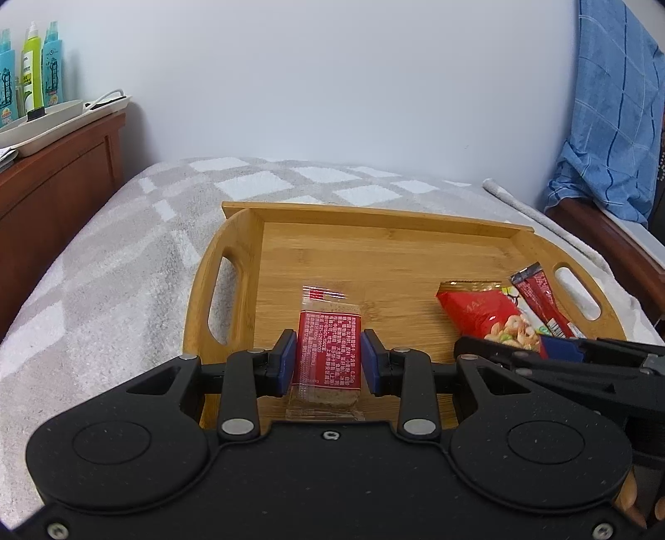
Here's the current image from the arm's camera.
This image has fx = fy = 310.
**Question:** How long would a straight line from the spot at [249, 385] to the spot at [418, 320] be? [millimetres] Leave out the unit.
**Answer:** 170

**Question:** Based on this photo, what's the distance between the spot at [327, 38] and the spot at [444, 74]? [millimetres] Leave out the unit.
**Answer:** 232

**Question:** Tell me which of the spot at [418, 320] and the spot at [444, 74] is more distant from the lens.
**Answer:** spot at [444, 74]

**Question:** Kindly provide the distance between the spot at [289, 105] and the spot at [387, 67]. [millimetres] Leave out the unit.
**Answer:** 196

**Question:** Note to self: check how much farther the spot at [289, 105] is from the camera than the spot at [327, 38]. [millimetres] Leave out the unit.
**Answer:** 72

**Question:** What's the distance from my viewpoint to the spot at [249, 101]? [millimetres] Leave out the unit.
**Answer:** 505

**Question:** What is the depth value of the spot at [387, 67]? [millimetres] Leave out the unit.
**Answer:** 483

